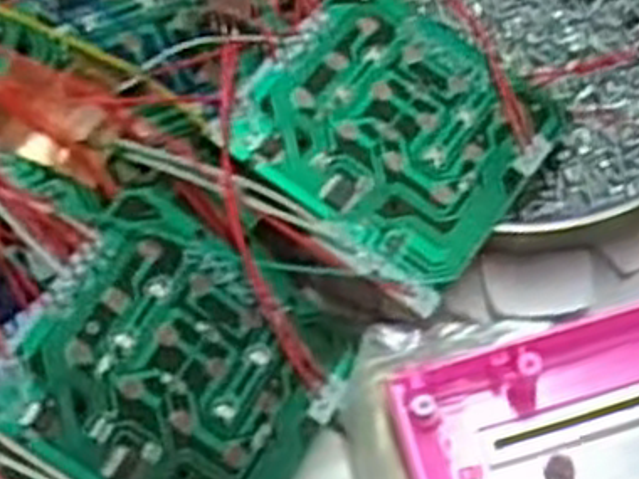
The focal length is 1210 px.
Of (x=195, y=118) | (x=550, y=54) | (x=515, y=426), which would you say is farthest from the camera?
(x=550, y=54)

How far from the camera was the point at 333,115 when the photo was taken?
0.311 m

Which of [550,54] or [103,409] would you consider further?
[550,54]

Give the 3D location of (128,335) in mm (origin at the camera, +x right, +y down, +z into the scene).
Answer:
(-44, 22, 287)

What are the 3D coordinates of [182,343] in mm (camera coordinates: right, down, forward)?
(-32, 25, 291)

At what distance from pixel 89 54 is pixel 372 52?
7.4 cm

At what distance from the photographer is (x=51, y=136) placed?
0.293 metres

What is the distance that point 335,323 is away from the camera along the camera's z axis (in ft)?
1.019

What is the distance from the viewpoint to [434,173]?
308 mm

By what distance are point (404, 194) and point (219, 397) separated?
68mm

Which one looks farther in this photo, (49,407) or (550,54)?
(550,54)

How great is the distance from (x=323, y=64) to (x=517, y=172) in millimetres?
58

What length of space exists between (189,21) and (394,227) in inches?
2.92

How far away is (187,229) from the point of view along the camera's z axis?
0.298 meters

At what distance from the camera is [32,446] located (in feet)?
0.893

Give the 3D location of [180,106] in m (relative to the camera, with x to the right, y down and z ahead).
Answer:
(-0.034, -0.032, 0.302)

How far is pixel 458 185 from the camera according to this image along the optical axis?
12.08 inches

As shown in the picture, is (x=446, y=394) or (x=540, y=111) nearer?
(x=446, y=394)

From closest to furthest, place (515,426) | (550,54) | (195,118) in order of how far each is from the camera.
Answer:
(515,426) < (195,118) < (550,54)

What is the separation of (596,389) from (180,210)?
0.357 ft

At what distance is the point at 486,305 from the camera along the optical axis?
0.317 metres

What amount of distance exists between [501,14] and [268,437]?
0.476 ft

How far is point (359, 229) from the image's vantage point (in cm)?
29.8
